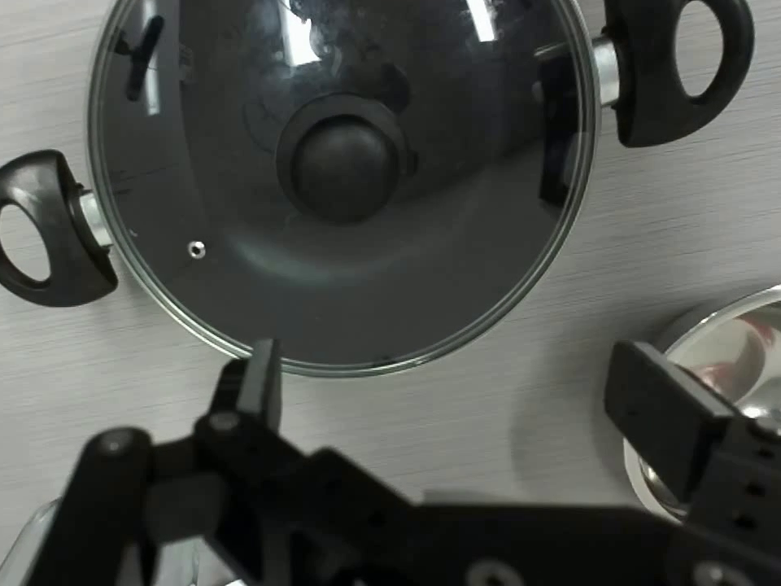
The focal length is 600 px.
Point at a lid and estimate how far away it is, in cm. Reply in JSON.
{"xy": [345, 141], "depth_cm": 24.1}
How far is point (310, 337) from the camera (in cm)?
32.8
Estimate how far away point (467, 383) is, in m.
0.465
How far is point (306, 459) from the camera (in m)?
0.098
